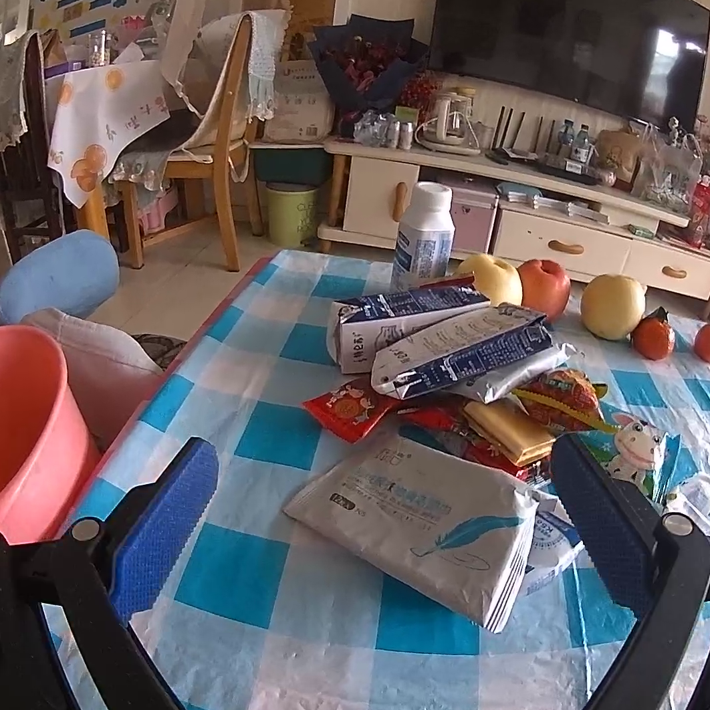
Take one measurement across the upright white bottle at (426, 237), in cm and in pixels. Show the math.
Physical span ≈ 5.5 cm
Edges: (398, 233), (452, 242)
Span in pixels = √((452 − 398)² + (242 − 233)²) = 55 px
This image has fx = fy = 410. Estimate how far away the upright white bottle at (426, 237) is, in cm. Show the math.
Depth = focal length × physical span ÷ span in pixels = 410 × 5.5 ÷ 55 = 41.0 cm
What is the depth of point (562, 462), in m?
0.103
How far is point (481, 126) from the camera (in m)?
1.497
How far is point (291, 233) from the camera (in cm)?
157.2
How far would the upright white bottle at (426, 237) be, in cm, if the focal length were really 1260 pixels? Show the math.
Depth = focal length × physical span ÷ span in pixels = 1260 × 5.5 ÷ 55 = 126.0 cm
